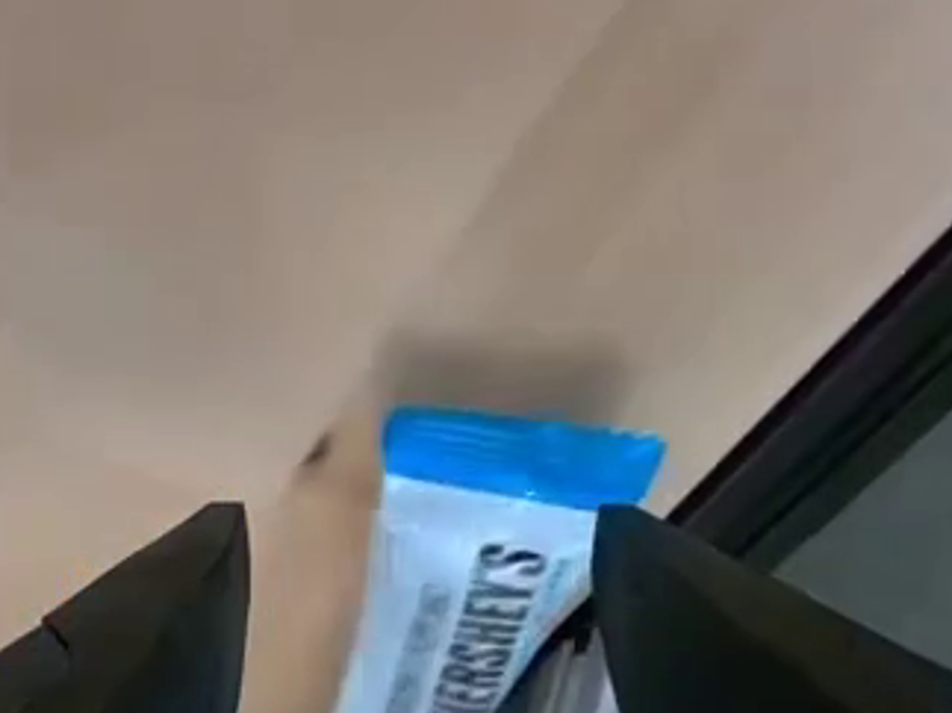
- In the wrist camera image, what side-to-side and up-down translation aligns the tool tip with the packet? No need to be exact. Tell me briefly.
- 1 cm to the right and 0 cm up, roughly.
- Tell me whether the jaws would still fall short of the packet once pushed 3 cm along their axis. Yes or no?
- no
